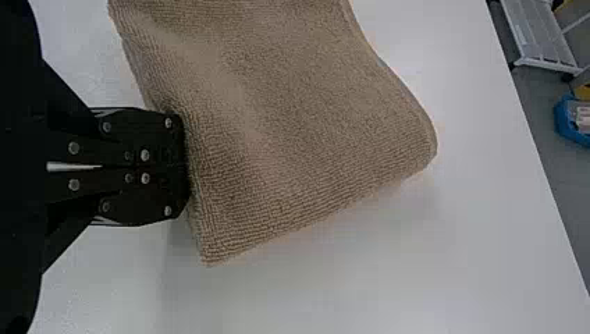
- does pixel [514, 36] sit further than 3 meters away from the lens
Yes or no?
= No
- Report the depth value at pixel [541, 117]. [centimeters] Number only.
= 150
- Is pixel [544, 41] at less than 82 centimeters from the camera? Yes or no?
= No
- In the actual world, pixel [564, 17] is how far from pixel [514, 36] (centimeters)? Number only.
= 40
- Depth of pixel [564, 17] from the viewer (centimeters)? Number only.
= 173
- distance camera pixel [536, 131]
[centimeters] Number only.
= 146
